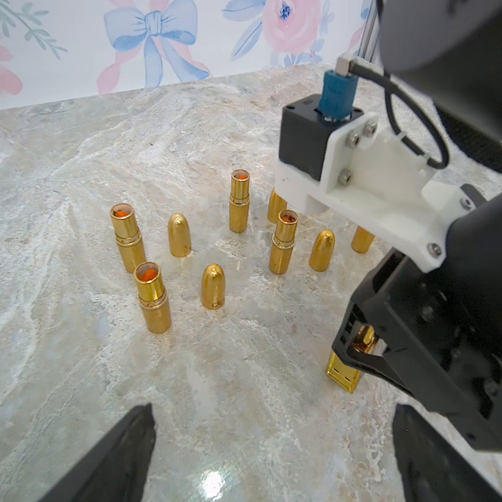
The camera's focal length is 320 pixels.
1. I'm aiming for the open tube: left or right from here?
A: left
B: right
A: left
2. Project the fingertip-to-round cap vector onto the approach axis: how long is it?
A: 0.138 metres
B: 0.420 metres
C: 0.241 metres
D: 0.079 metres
A: 0.138 metres
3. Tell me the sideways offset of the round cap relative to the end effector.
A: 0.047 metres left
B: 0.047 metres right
A: 0.047 metres left
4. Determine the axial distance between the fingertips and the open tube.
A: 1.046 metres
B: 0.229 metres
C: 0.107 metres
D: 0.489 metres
C: 0.107 metres
